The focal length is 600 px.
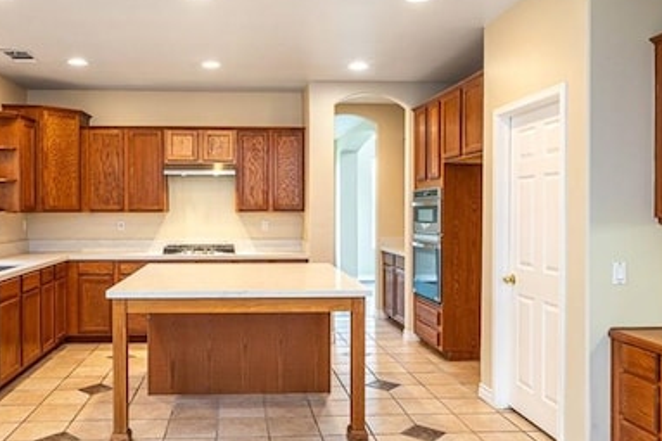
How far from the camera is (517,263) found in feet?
13.5

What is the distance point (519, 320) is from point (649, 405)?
1.14m

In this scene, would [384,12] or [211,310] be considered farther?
[384,12]

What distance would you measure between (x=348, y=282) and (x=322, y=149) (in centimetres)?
272

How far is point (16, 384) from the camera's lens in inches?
176

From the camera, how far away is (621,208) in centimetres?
328

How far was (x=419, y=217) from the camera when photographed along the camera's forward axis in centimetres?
608

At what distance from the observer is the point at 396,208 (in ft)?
24.9

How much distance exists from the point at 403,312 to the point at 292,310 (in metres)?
3.45

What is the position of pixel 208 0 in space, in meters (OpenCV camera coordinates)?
(-0.77, -1.38, 3.70)

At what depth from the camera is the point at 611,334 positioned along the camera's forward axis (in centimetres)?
326

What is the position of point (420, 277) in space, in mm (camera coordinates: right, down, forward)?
(868, 559, 6129)

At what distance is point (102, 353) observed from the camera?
549 centimetres

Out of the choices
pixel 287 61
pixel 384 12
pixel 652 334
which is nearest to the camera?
pixel 652 334

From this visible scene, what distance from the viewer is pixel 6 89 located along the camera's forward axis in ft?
19.0

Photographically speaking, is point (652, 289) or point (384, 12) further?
point (384, 12)

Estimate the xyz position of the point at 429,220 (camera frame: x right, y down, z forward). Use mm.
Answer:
(897, -4, 5755)

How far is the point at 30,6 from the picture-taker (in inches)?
146

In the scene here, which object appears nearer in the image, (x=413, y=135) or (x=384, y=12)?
(x=384, y=12)

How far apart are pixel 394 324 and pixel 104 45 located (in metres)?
4.38

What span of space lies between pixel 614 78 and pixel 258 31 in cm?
238

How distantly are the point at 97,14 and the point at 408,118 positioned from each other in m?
3.50

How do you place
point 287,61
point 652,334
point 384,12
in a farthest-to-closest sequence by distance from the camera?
point 287,61, point 384,12, point 652,334
